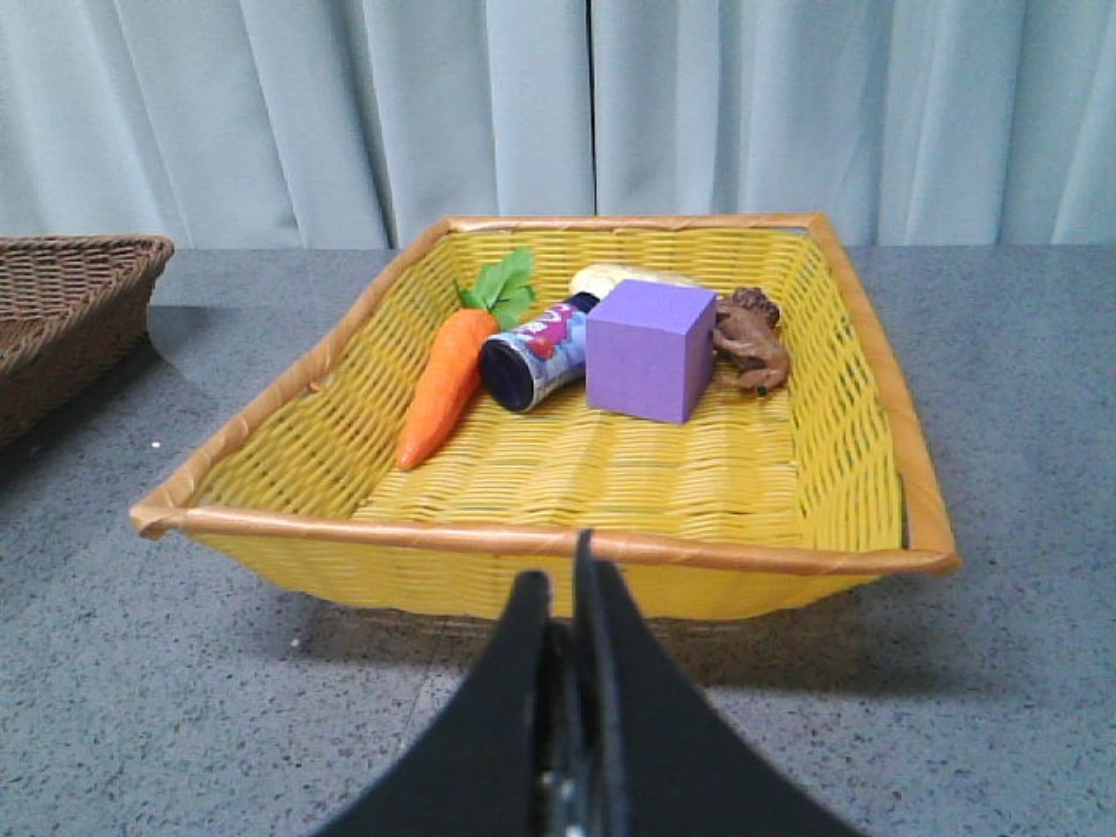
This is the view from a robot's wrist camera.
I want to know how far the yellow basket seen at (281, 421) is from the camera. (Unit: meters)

0.412 meters

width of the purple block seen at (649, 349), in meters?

0.075 meters

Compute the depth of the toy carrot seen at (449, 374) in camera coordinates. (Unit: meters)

0.497 meters

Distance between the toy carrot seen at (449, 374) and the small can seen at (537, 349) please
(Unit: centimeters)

5.4 centimeters

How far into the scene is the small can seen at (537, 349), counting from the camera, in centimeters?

49.4 centimeters

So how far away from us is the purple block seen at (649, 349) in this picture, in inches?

18.6 inches

